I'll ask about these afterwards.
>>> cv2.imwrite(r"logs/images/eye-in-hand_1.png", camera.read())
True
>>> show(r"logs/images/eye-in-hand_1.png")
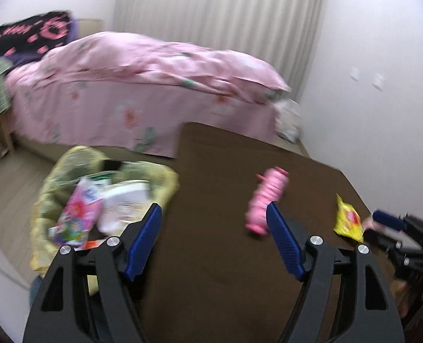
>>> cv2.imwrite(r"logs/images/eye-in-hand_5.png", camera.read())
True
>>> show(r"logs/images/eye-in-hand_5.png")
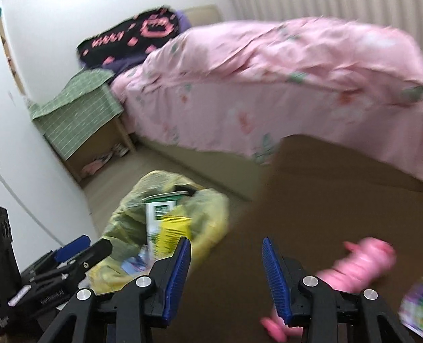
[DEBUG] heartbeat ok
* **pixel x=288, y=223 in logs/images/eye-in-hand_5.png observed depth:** 22.8 cm
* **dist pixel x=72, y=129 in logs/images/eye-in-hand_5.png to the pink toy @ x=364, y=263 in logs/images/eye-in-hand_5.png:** 166.8 cm
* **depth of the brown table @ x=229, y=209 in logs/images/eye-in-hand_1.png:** 24.8 cm
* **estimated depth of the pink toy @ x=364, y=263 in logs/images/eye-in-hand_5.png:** 14.3 cm
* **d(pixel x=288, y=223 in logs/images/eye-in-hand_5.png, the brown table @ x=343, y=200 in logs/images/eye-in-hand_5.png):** 8.7 cm
